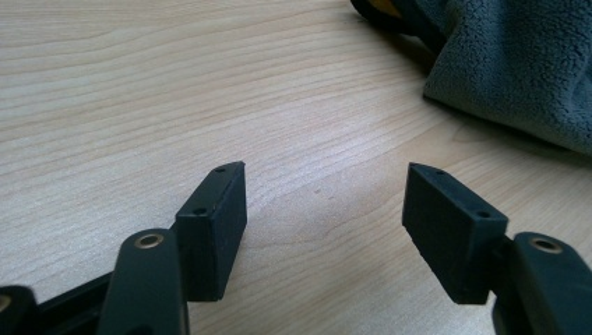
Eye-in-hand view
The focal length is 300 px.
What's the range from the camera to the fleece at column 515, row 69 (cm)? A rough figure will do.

~15 cm

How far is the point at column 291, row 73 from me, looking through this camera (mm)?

~170 mm

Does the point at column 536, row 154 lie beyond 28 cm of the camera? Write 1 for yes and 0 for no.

0

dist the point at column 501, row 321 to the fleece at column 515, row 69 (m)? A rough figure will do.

~0.14 m

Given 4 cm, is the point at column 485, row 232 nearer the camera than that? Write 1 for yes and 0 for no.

0

